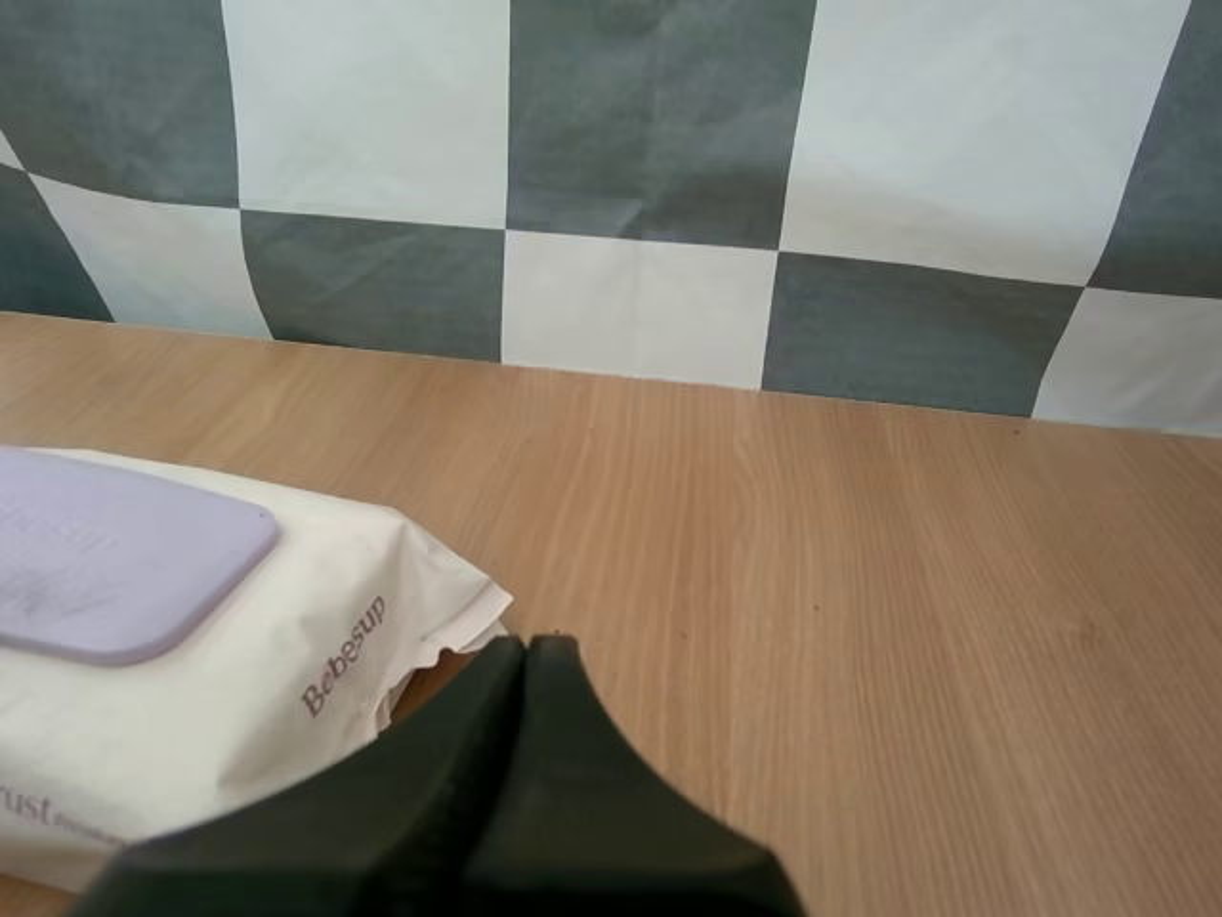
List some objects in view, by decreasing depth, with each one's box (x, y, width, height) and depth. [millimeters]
1. checkered cloth: [0, 0, 1222, 434]; 372 mm
2. white wet wipes pack: [0, 451, 510, 439]; 191 mm

